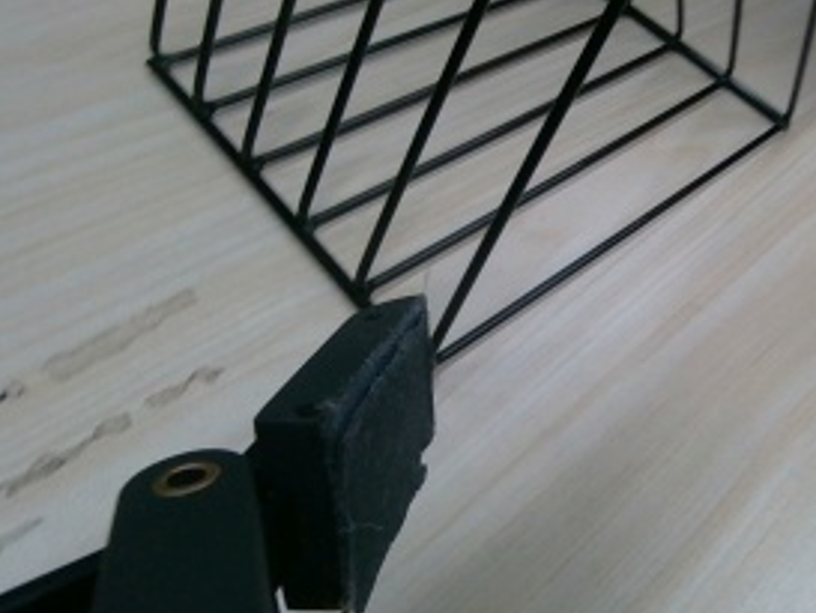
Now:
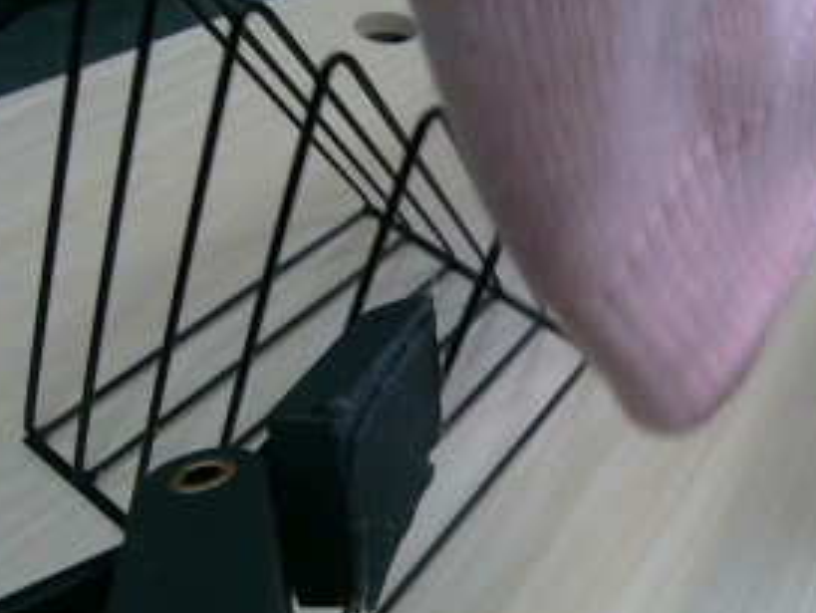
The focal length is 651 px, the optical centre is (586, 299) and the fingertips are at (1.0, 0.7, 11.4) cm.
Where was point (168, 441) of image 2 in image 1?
[280, 107]
